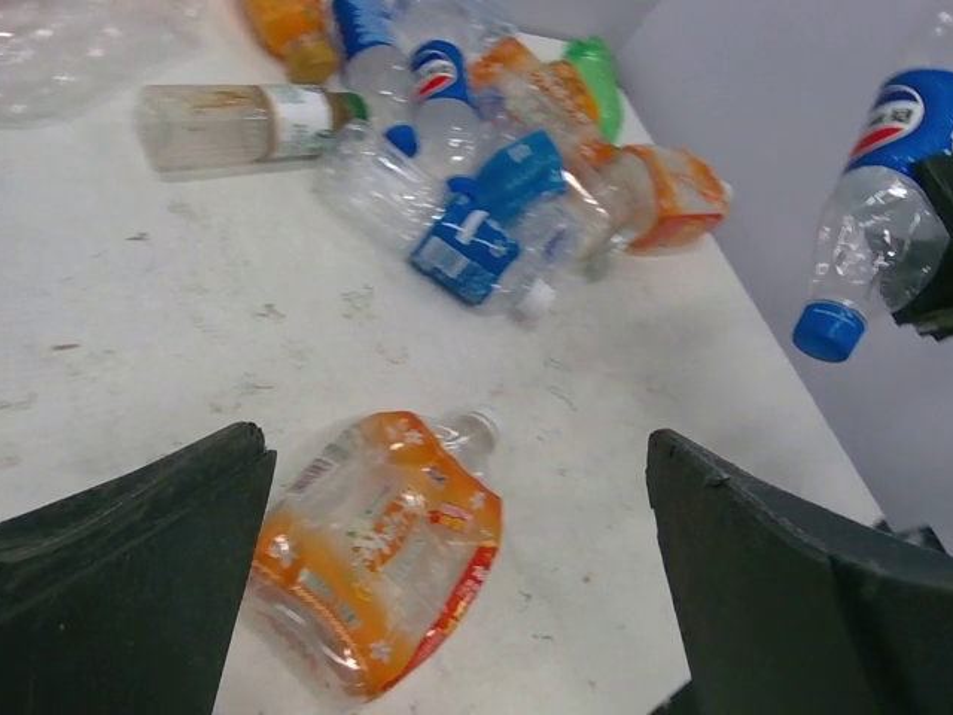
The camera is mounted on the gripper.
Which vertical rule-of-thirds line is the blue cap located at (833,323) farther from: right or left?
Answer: Left
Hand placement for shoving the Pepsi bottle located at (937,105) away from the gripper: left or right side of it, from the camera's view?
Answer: Left
